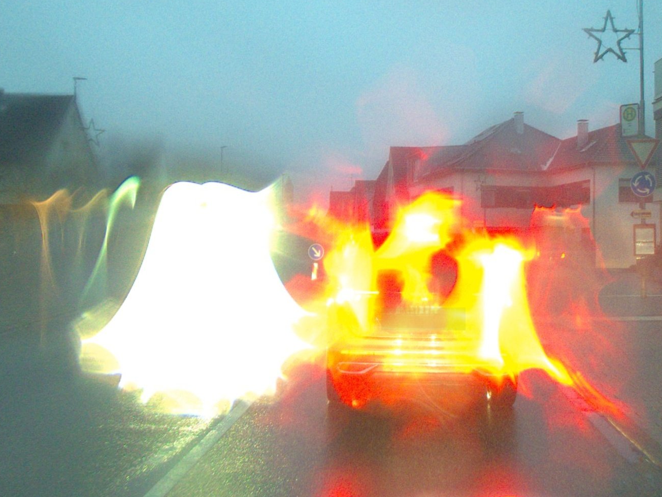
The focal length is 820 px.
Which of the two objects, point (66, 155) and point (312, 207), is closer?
point (312, 207)

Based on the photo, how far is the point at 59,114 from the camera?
66112mm

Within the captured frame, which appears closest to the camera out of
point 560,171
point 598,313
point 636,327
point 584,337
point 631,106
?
point 584,337

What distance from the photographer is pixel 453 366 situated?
273 inches

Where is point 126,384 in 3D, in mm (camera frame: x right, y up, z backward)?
(-2109, -1343, -8638)

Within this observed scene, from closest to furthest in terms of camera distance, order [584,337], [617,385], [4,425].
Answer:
[4,425] < [617,385] < [584,337]

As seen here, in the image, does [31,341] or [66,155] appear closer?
[31,341]

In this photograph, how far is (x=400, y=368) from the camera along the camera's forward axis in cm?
701

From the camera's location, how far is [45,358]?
10.3 meters

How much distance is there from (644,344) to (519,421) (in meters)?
4.89

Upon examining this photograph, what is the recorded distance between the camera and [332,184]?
73.9 ft

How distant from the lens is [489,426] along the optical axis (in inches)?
270

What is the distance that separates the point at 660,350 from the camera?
10578mm

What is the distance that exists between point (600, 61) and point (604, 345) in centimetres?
1031

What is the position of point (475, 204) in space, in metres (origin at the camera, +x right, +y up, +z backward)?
(11.64, 3.40, -65.39)

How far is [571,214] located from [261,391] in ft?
189

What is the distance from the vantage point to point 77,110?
6808 centimetres

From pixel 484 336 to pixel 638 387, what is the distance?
2.52 metres

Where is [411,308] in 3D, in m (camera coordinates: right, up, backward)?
(0.70, -0.50, -7.09)

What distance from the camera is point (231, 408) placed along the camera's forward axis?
24.6 feet

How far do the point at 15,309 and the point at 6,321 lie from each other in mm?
1952

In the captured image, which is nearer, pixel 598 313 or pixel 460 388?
pixel 460 388

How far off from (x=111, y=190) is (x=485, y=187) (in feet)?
115
